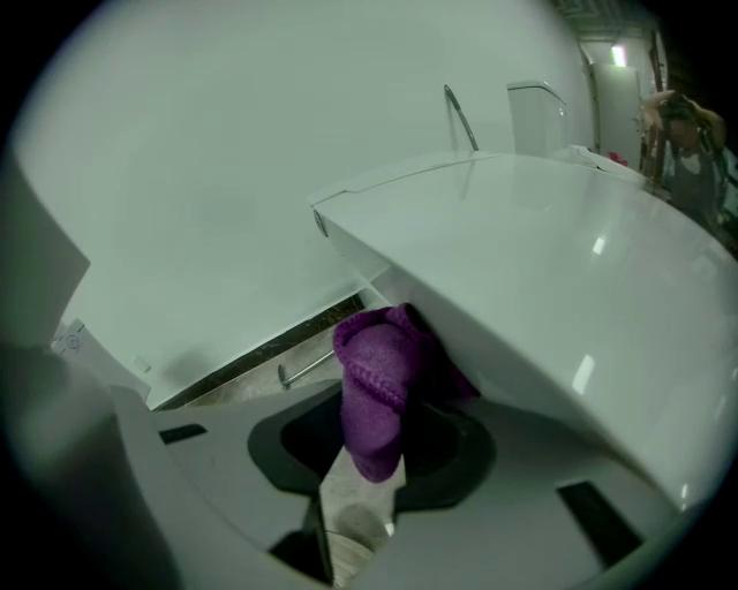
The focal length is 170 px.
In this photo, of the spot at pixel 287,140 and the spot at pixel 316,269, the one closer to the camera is the spot at pixel 287,140.
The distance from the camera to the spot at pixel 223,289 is 53.8cm.
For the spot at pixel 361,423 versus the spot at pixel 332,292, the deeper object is the spot at pixel 332,292.
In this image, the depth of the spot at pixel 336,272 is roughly 68.8cm.
